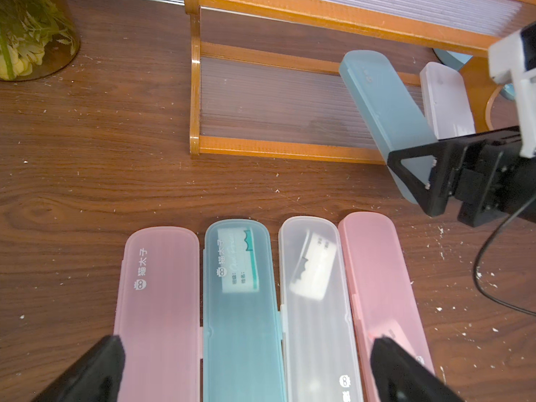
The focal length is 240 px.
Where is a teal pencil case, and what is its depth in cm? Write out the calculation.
Position in the image: (243, 356)
Edge pixels: (203, 310), (277, 310)
Apparent span = 277 - 203 = 74 px
True span ~ 7.6 cm
Depth = focal length * true span / apparent span = 240 * 7.6 / 74 = 24.6 cm
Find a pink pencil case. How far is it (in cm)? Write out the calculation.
Position in the image: (157, 311)
Edge pixels: (116, 314), (199, 314)
Apparent span = 199 - 116 = 83 px
True span ~ 7.5 cm
Depth = focal length * true span / apparent span = 240 * 7.5 / 83 = 21.7 cm
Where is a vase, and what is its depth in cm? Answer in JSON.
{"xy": [1, 18], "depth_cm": 26.5}
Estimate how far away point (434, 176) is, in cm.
21.3
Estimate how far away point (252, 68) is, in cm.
39.9
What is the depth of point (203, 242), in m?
0.28
